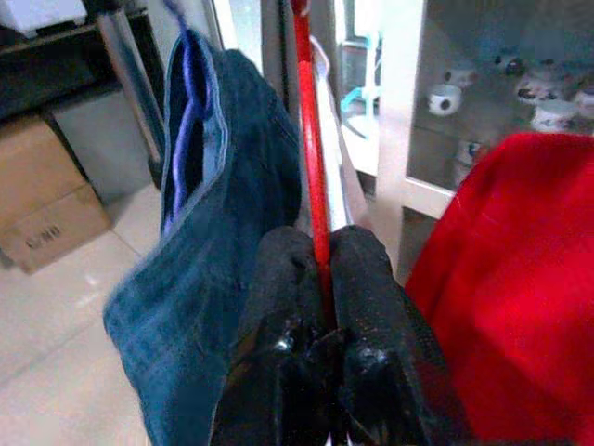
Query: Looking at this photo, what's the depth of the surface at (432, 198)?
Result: About 67.3 centimeters
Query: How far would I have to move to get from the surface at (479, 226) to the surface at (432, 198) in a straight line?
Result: About 46.1 centimeters
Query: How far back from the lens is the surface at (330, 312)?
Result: About 7.3 centimeters
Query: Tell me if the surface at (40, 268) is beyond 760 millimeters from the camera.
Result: Yes
